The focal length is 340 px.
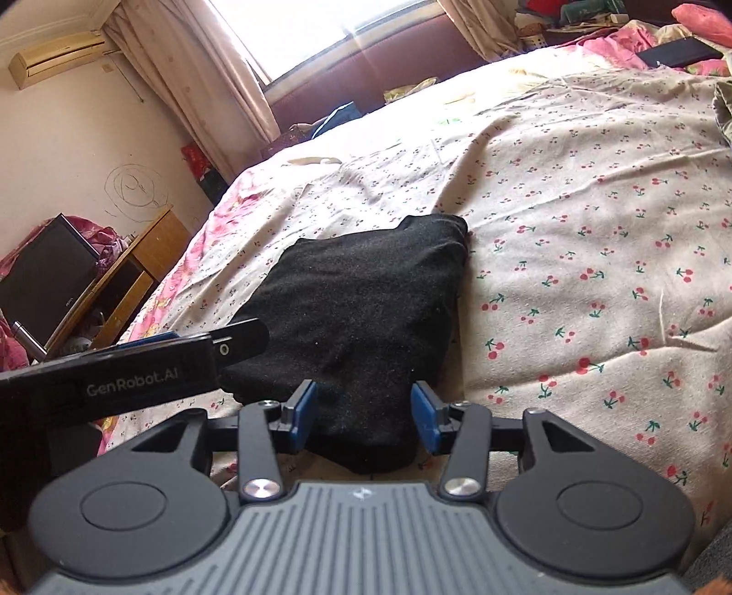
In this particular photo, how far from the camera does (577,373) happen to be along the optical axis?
0.17 meters

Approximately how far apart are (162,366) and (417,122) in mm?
763

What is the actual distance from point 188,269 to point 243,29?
2207mm

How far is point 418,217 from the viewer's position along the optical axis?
13.26 inches

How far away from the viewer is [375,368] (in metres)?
0.21

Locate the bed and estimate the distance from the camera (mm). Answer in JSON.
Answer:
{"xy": [411, 123], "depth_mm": 706}

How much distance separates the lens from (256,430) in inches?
3.13

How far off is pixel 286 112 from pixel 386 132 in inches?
64.38

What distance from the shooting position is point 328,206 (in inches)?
23.18

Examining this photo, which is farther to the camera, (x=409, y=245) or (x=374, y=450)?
(x=409, y=245)

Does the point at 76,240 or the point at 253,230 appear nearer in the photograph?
the point at 253,230

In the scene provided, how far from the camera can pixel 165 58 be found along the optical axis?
66.66 inches

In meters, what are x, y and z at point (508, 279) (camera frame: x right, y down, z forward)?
(0.114, -0.021, 0.247)

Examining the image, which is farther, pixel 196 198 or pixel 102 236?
pixel 196 198

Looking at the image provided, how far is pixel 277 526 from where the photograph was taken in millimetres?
45

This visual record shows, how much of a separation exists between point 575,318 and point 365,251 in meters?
0.18

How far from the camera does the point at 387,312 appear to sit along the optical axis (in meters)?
0.23

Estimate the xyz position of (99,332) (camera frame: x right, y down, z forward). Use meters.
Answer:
(-0.997, 0.099, 1.018)
